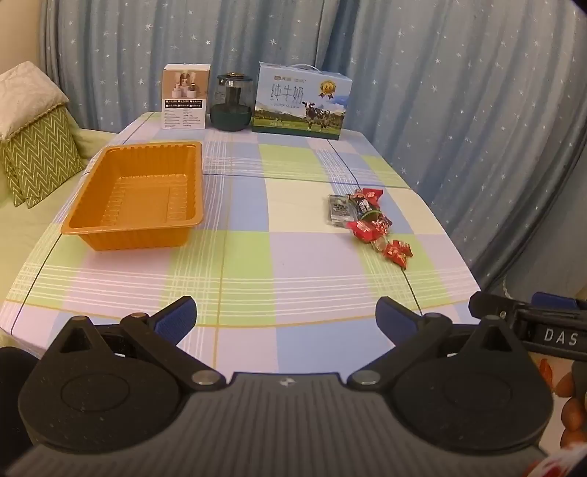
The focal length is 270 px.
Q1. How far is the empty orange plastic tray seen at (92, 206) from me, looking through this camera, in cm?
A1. That's 37.3 cm.

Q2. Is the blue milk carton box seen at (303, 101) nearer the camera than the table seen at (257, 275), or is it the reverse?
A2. The table is closer to the camera.

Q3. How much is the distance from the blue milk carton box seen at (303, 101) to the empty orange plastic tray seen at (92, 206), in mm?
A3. The distance is about 620 mm.

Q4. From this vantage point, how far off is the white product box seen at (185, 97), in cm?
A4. 67.2 cm.

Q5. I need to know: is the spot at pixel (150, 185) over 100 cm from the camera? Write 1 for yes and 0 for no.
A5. 0

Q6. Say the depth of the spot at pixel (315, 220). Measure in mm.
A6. Close to 501 mm.

